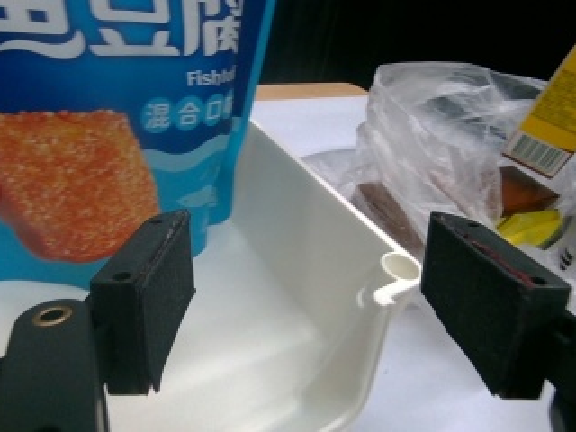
Depth reading at point 432,387 in m?
Answer: Roughly 0.218 metres.
Kindly provide the distance between point 432,387 and point 449,71. I need it in m.
Answer: Roughly 0.288 metres.
What depth would a depth sensor at the camera report for point 69,276 in m?
Answer: Roughly 0.203 metres.
Camera-to-point 186,161 range in m?
Answer: Roughly 0.198 metres.
Work out how far point 467,319 is from the camera's viewpoint. I need it in m.
Answer: Roughly 0.085 metres.
Which one is farther, camera-wise: point 225,335 or point 449,71?
Answer: Point 449,71.
